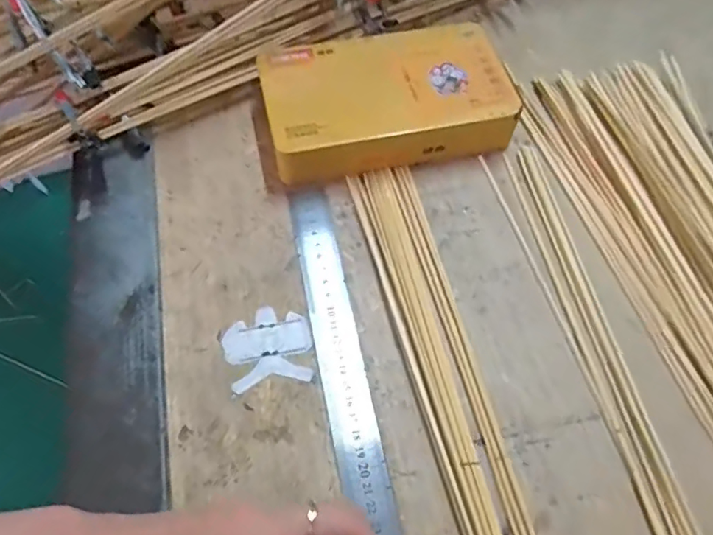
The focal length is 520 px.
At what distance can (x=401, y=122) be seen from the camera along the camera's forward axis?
38.1 cm

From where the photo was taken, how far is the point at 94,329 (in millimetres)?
335

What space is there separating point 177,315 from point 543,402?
0.238m

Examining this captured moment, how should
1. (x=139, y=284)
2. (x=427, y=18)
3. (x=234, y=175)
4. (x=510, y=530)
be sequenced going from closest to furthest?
(x=510, y=530) → (x=139, y=284) → (x=234, y=175) → (x=427, y=18)

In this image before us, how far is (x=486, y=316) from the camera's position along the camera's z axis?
0.346 meters

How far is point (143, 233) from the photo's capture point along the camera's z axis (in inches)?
14.46

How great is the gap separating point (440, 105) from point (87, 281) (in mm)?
277

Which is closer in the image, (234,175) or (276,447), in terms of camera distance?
(276,447)

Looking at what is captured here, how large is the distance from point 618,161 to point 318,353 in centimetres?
26.8

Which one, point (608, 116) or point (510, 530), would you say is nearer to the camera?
point (510, 530)

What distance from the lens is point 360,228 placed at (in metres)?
0.375

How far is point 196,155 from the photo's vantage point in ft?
1.328

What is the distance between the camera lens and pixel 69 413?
32.0 centimetres

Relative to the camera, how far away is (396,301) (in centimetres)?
34.7

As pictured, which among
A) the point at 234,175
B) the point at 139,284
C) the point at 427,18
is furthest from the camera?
the point at 427,18

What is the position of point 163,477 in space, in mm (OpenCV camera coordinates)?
(-109, 119, 296)

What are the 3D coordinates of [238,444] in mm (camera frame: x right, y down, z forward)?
(-69, 103, 306)

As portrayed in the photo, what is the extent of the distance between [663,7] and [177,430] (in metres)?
0.570

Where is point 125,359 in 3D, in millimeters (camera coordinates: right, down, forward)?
(-143, 57, 325)

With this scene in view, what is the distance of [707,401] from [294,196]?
29.8 cm

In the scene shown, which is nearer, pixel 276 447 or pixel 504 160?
pixel 276 447

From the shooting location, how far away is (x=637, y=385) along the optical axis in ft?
1.055

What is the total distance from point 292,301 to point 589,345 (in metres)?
0.194
